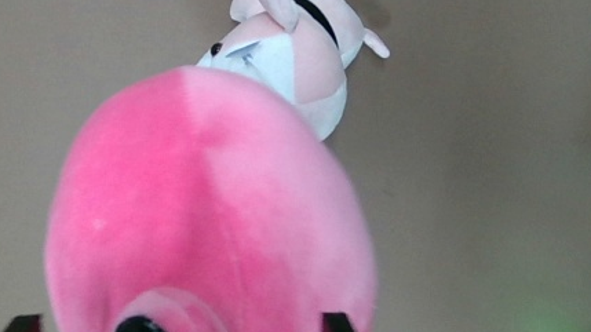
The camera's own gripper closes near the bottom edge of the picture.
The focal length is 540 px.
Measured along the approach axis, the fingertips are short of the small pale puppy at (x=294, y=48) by 0.204 m.
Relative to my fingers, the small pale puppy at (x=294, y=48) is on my right.
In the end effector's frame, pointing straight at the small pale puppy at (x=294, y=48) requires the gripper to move up.
